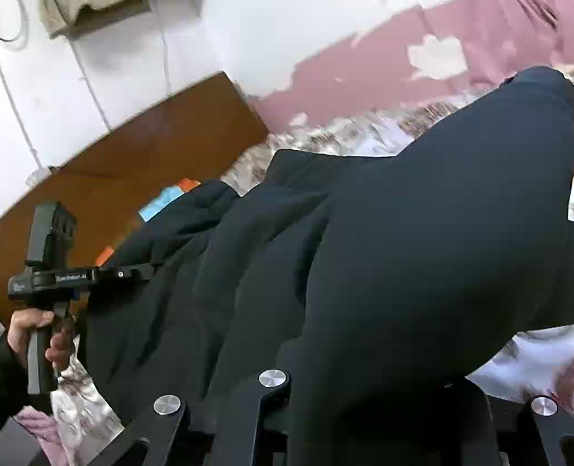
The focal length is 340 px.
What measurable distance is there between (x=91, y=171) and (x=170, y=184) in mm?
357

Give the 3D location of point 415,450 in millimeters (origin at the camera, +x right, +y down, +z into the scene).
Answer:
(31, 59, 74)

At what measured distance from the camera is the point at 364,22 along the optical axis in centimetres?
112.7

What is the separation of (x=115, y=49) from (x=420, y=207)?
1.70m

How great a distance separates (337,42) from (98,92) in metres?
1.05

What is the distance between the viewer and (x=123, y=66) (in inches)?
52.71

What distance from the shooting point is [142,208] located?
127.3 centimetres

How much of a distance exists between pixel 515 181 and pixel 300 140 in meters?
1.32

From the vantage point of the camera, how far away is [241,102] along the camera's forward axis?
1.69 metres

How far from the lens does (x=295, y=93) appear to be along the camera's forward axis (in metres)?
1.53

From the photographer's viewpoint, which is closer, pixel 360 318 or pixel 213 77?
pixel 360 318

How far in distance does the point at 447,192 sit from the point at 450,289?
0.090 ft

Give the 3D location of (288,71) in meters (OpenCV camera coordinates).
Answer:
(-0.017, -0.745, 1.485)

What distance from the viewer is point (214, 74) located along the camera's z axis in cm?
160.8

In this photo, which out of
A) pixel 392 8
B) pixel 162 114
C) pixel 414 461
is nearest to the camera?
pixel 414 461

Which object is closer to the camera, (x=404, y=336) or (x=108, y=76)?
(x=404, y=336)

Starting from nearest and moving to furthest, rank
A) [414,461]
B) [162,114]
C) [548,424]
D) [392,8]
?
1. [548,424]
2. [414,461]
3. [392,8]
4. [162,114]

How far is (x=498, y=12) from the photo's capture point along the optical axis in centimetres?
75.9

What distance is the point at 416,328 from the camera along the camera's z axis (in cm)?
7.7

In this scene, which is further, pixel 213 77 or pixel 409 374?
pixel 213 77

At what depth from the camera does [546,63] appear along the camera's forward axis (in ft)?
2.47

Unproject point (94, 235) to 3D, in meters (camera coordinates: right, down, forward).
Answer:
(-0.733, 0.012, 1.160)

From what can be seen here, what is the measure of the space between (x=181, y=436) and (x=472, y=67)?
122.4cm
